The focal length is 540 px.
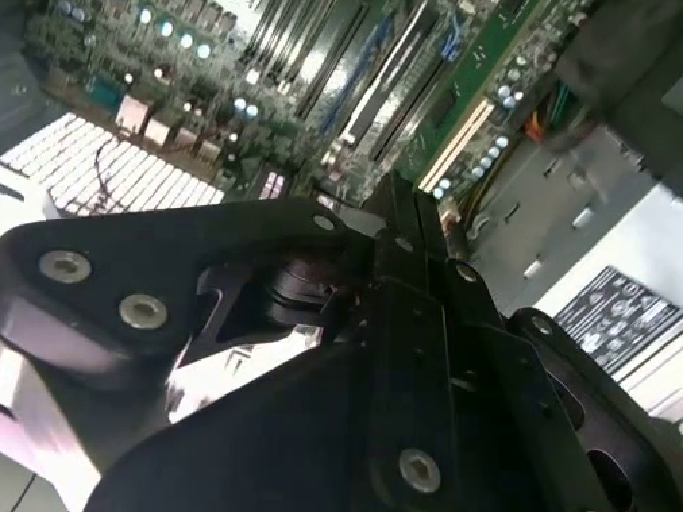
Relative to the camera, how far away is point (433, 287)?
12.6 centimetres

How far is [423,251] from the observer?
129mm

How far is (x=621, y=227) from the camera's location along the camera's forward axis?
24.2cm

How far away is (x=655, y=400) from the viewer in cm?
52.7

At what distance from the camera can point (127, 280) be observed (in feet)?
0.258

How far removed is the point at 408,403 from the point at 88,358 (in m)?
0.043

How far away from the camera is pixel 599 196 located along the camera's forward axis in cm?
26.3

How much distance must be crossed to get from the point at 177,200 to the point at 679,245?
28.3 cm

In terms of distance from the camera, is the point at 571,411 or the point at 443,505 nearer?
the point at 443,505

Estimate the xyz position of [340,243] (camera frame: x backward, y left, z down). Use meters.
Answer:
(-0.116, 0.000, -0.003)

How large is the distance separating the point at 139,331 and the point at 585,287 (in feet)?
0.788

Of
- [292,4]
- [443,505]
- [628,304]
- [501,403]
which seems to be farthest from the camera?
[292,4]

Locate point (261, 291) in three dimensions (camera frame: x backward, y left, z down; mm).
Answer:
(-113, 17, 7)

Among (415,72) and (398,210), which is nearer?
(398,210)

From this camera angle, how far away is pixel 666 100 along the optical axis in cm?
22.4

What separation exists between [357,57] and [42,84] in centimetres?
20.8

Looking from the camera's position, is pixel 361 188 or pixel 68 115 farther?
pixel 361 188

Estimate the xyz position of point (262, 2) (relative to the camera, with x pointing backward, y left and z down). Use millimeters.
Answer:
(-336, 50, -161)

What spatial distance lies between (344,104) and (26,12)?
0.706 feet

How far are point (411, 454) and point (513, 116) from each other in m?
0.327

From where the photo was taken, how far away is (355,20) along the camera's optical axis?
334mm

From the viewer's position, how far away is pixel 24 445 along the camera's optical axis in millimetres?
83

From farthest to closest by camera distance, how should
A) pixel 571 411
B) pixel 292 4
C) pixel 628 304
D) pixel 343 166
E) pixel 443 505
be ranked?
pixel 343 166 > pixel 292 4 > pixel 628 304 > pixel 571 411 > pixel 443 505
